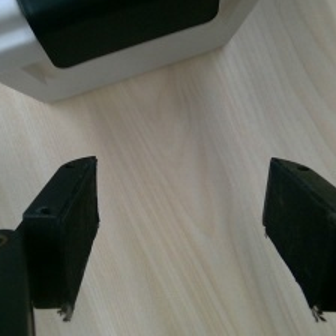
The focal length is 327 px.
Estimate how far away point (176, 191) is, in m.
0.248
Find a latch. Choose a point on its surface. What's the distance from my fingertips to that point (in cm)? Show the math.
Where the fingertips would meet: at (175, 175), depth ≈ 11.2 cm
Latch: at (122, 11), depth ≈ 10.9 cm
Forward = object depth - fingertip depth = 10.9 - 11.2 = -0.3 cm
Right of the fingertips ≈ -1.8 cm
Down from the fingertips ≈ -5.5 cm
Total distance = √(forward² + right² + down²) = √((-0.3)² + (-1.8)² + (-5.5)²) = 5.8 cm
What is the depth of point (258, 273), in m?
0.247
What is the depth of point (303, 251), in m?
0.081
